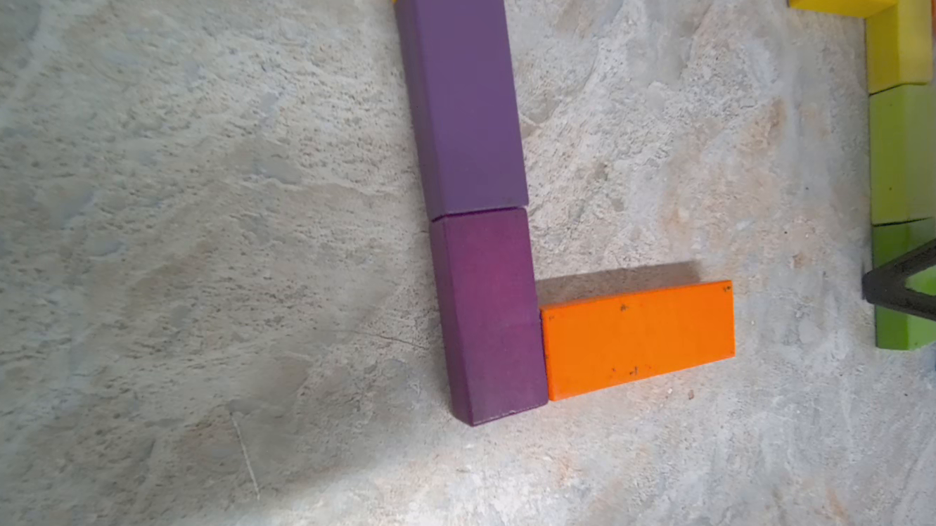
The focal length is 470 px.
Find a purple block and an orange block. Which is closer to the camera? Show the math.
Purple block: pixel (479, 245), depth ≈ 13.7 cm
Orange block: pixel (614, 340), depth ≈ 15.8 cm
Compare the depths: 13.7 < 15.8
Closer to the camera: purple block
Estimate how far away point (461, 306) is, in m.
0.136
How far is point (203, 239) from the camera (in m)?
0.120
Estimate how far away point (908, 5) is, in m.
0.218
